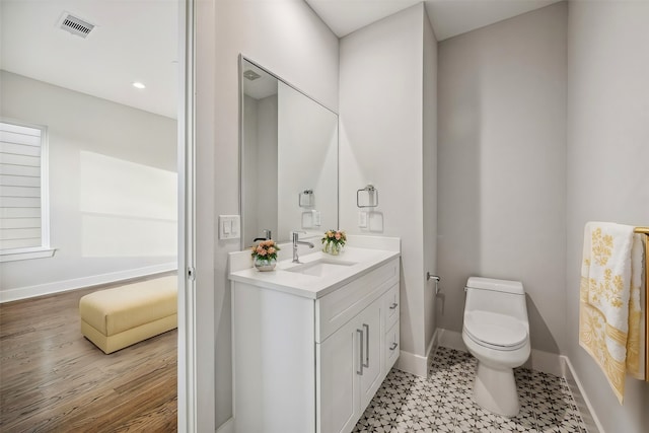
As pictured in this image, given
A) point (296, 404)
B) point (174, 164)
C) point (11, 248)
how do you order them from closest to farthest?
point (296, 404), point (11, 248), point (174, 164)

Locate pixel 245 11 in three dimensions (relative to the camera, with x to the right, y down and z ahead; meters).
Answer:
(-0.43, -1.12, 1.48)

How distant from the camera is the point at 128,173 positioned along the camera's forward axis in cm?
437

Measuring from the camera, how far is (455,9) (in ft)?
6.72

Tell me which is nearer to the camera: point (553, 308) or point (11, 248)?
point (553, 308)

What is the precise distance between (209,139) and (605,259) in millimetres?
1691

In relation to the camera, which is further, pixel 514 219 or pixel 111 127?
pixel 111 127

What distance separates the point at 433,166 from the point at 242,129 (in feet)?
5.15

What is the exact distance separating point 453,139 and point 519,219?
0.84 metres

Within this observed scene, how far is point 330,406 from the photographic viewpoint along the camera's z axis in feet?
3.92

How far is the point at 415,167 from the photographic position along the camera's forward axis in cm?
198

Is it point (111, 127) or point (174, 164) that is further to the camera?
point (174, 164)

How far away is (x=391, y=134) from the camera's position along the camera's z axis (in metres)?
2.08

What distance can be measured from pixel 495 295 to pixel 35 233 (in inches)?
208

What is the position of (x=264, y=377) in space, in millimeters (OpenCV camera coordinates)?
(-284, 759, 1281)

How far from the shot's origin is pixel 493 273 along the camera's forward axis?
225 cm

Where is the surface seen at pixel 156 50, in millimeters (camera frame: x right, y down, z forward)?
(-1692, -1677, 2744)

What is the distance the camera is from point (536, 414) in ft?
5.29

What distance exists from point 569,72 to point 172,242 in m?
5.74

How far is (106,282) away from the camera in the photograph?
4145mm

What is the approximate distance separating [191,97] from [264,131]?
503mm

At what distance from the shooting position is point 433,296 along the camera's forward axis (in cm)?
234

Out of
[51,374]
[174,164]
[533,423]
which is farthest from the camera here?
[174,164]
